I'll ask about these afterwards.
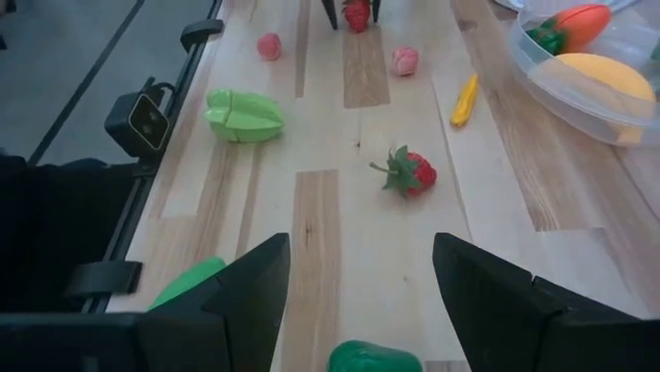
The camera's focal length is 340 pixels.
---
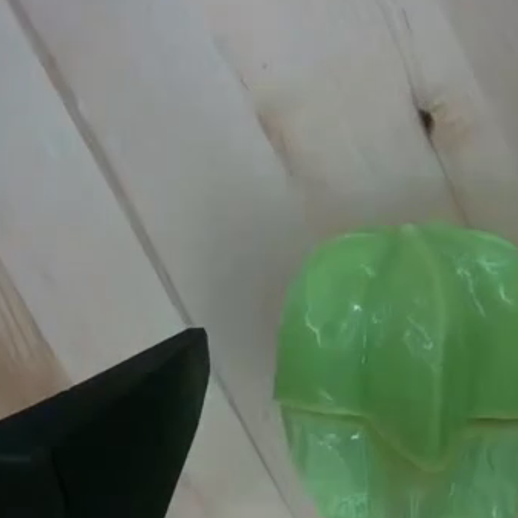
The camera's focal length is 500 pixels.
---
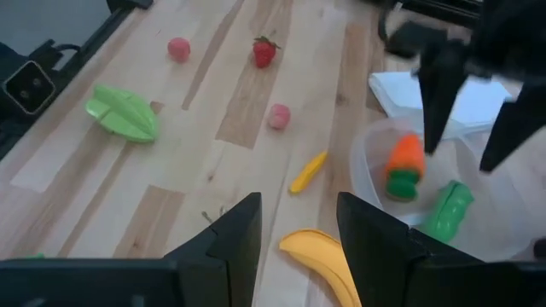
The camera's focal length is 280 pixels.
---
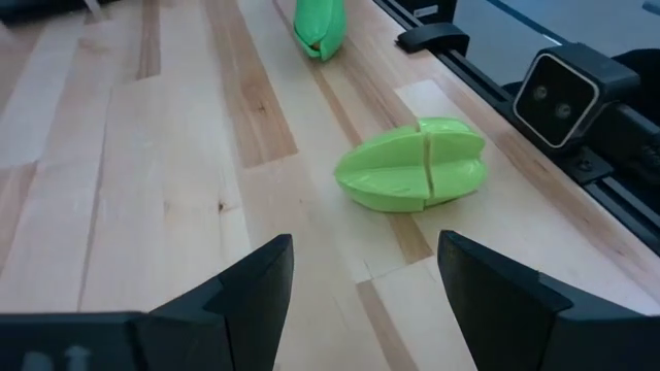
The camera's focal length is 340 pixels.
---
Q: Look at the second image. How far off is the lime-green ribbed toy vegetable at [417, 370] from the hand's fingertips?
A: Looks like 0.028m.
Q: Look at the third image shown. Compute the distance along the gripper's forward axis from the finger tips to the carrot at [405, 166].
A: 0.182m in the pointing direction.
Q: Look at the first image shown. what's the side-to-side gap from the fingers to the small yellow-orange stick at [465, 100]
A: About 0.112m to the right, I think.
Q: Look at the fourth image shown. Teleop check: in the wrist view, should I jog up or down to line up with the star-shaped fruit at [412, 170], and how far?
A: 0.006m up in the wrist view.
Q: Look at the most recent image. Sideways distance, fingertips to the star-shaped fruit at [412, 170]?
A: Around 0.030m to the right.
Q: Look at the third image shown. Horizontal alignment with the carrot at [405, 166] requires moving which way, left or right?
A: Pretty sure it's right.
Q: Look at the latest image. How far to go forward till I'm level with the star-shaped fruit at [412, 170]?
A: Something like 0.068m.
